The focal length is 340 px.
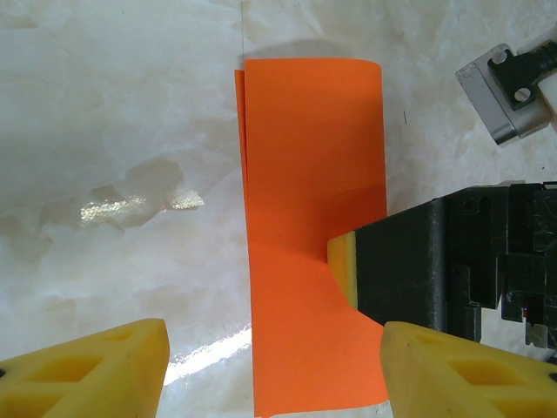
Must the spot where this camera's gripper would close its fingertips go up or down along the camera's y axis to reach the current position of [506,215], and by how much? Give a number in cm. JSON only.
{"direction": "up", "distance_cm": 3.3}

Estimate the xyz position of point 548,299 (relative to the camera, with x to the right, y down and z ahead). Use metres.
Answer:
(0.089, 0.028, 0.110)

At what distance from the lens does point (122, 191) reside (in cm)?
14.6

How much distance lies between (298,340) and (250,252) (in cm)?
6.2

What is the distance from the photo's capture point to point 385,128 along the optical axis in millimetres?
244

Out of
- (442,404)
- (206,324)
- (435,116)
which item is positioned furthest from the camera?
(435,116)

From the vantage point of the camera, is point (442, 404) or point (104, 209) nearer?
point (442, 404)

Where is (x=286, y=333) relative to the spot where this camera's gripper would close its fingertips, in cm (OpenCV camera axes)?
(0.7, 3.5, 10.1)

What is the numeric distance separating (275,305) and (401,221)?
0.093 metres

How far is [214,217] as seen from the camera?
17.1 centimetres

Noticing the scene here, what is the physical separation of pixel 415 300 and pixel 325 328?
0.311 ft

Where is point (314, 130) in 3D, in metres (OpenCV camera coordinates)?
(0.024, -0.048, 0.201)

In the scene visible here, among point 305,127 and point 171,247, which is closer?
point 171,247

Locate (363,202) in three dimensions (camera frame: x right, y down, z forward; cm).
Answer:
(5.9, -0.6, 22.2)

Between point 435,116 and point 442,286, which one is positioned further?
point 435,116

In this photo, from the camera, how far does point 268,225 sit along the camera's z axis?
18.8cm

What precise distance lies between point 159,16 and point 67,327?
14.0cm

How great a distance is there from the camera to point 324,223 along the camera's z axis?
20.6 cm

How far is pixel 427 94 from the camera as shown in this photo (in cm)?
27.3

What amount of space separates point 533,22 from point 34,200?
1.688ft

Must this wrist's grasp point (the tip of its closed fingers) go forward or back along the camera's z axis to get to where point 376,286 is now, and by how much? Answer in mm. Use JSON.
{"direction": "forward", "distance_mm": 40}

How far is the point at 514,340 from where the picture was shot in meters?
0.366

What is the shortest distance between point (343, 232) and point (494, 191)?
10.6 centimetres

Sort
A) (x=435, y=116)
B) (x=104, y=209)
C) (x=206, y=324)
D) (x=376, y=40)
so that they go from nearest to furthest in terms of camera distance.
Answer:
(x=104, y=209) < (x=206, y=324) < (x=376, y=40) < (x=435, y=116)

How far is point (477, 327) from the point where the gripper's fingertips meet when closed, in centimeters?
7.6

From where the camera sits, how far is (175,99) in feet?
0.521

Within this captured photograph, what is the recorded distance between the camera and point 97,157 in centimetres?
14.0
